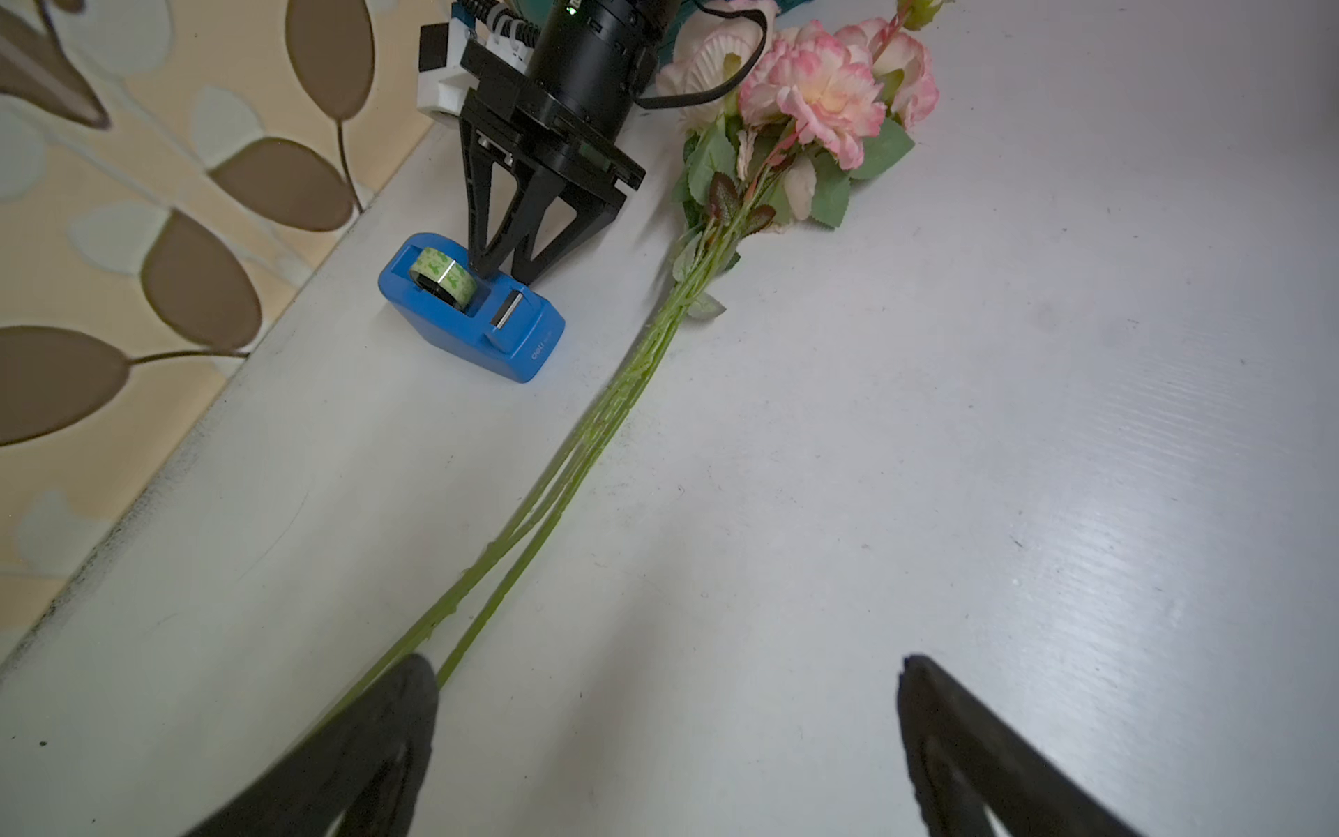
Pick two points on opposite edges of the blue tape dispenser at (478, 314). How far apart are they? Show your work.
Real size ≈ 12.2 cm
Endpoints: (391, 260), (546, 357)
Apparent size = √((546 - 391)² + (357 - 260)²) = 183 px
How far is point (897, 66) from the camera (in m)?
0.281
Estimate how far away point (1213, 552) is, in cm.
20.0
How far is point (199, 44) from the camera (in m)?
0.327
